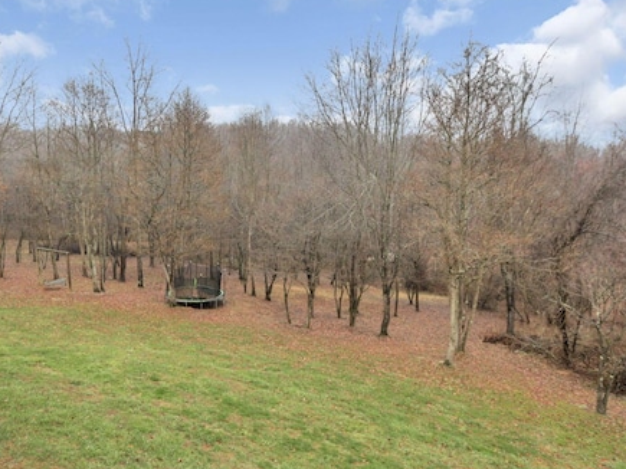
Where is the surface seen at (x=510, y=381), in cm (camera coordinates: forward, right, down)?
(1194, 555, 420)

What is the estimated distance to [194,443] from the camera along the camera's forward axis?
17.5ft

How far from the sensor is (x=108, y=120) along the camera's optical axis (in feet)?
55.9

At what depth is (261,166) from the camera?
24.1m

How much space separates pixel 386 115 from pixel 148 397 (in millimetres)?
12534

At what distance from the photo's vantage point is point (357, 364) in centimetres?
1138

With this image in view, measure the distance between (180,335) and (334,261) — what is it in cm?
785

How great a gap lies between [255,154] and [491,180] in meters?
15.3

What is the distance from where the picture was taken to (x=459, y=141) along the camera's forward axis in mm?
11498

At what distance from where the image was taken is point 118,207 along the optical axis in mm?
18676

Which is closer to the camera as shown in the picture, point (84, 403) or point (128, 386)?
point (84, 403)

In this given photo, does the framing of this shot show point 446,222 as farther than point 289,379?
Yes

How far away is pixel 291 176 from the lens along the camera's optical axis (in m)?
26.4

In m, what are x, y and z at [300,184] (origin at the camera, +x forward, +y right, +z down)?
(20.64, -0.83, -2.75)

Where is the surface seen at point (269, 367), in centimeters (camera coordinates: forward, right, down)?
(967, -116, 334)

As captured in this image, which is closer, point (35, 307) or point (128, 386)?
point (128, 386)

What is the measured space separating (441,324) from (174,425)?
16152 mm

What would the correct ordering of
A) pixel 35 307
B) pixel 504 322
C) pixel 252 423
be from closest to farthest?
1. pixel 252 423
2. pixel 35 307
3. pixel 504 322

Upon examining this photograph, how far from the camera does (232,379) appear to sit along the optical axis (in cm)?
812

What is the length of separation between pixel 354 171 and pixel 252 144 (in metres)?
10.4

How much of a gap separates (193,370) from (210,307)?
28.8 feet

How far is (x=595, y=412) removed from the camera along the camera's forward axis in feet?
35.4

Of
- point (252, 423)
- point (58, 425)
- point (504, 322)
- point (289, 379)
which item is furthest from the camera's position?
point (504, 322)
